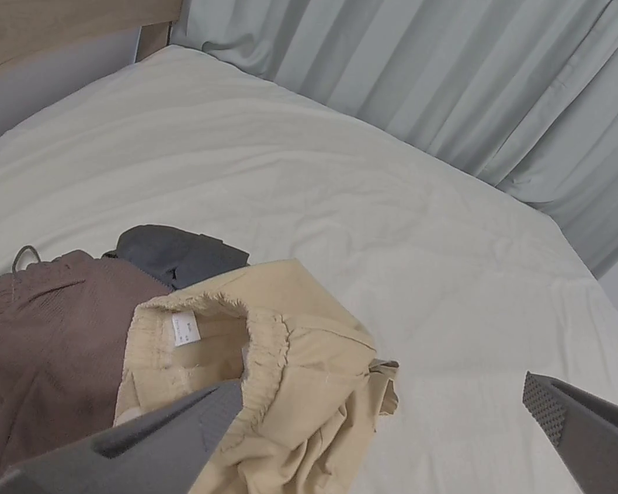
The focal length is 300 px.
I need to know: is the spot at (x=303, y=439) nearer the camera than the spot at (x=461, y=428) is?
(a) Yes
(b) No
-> a
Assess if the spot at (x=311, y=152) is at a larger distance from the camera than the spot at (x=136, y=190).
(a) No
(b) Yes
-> b
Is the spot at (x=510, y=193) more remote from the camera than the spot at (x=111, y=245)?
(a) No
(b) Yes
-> b
